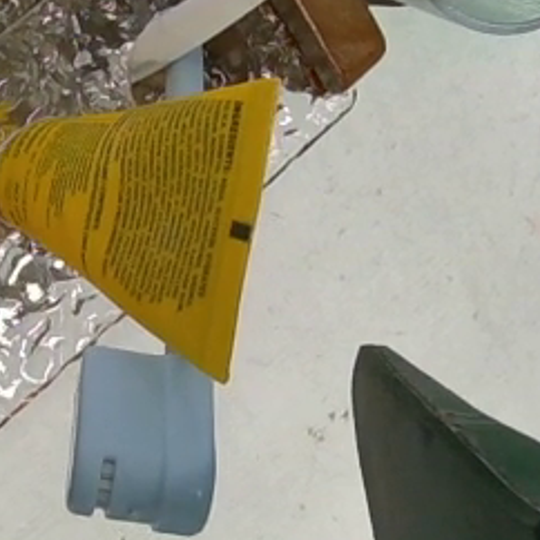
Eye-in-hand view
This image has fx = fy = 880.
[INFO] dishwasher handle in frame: Nope
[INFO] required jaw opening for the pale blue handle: 2.1cm
